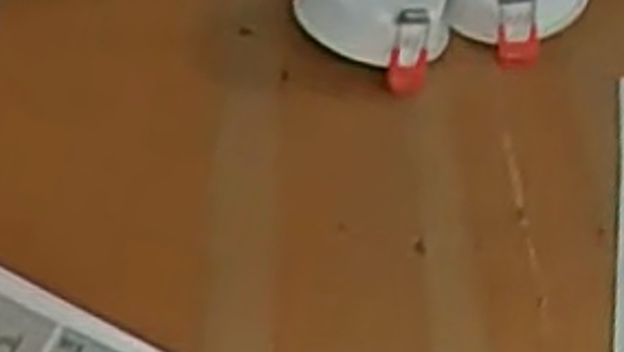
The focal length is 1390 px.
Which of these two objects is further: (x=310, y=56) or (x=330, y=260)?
(x=310, y=56)

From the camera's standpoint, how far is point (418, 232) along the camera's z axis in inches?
21.91

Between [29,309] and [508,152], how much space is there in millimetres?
212

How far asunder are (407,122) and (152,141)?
4.40 inches

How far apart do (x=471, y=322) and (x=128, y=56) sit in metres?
0.21

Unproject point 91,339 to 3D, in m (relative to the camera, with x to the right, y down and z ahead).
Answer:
(-0.079, 0.059, 0.507)

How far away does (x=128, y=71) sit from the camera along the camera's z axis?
62.7 centimetres

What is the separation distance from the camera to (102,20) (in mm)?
647

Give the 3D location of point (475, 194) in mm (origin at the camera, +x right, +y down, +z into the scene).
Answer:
(68, 8, 573)

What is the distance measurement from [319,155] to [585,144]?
11.6cm

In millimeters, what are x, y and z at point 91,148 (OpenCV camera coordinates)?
(-95, -12, 608)

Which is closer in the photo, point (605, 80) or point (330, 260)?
point (330, 260)

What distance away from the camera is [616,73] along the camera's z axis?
0.63 metres

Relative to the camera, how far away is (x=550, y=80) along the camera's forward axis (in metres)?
0.63

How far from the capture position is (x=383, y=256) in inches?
21.93

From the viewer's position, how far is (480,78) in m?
0.63

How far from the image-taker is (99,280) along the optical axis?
1.841 feet

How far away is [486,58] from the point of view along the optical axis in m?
0.64

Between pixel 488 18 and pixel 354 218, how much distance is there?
12.4 cm
